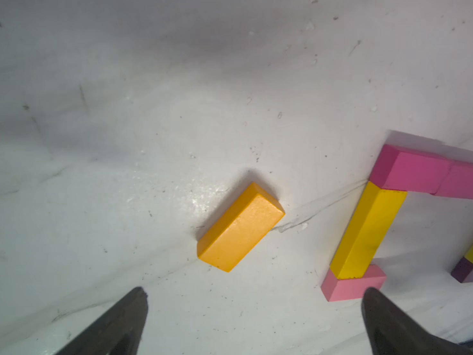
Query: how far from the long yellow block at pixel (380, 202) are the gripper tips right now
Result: 12.5 centimeters.
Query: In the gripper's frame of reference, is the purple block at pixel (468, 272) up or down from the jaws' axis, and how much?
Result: 13.1 centimeters down.
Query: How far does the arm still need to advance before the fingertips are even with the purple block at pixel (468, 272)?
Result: 12.5 centimeters.
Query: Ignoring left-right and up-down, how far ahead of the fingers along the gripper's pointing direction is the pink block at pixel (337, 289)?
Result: 7.4 centimeters.
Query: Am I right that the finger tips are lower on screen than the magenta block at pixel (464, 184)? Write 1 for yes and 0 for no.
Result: 1.
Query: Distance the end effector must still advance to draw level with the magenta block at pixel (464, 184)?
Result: 9.8 centimeters.
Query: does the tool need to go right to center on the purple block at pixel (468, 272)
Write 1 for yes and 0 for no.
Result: 1
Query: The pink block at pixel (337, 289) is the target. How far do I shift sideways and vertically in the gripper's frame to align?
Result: 7.5 centimeters right / 9.0 centimeters down.
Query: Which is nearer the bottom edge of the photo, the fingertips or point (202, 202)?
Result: The fingertips.
